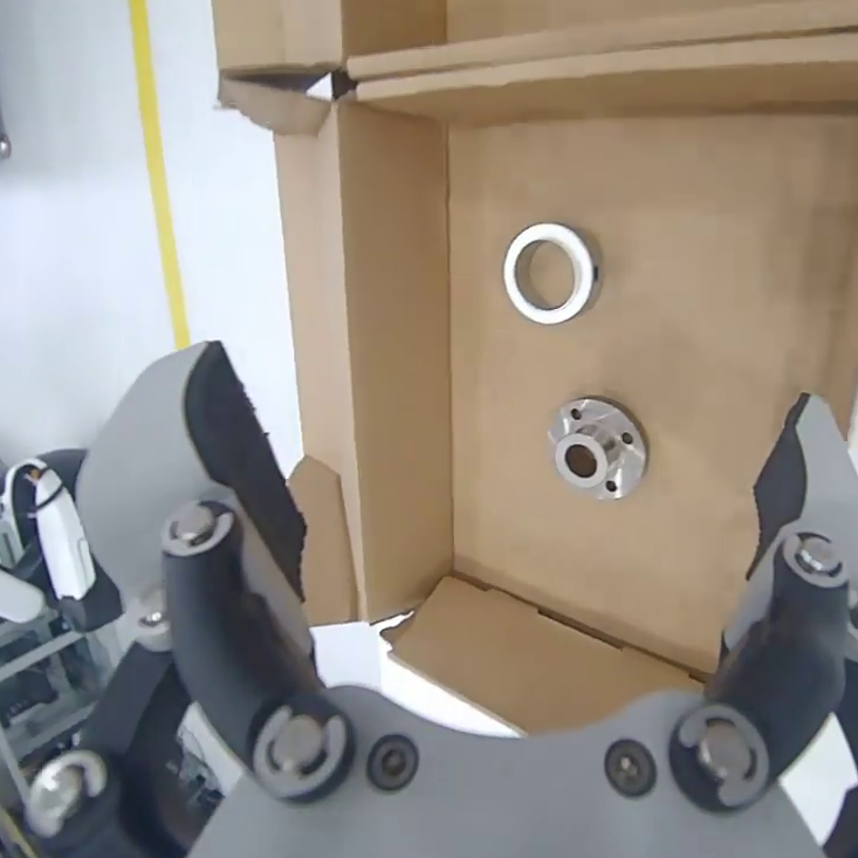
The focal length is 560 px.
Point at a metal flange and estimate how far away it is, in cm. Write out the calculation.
Location: (595, 450)
Edges: (550, 448), (647, 448)
Size in the image = 647 - 550 = 97 px
Actual size: about 4.9 cm
Distance = focal length * actual size / size in the image = 560 * 4.9 / 97 = 28.3 cm
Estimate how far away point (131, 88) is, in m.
1.595
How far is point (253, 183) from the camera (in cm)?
143.1
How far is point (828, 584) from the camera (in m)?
0.077
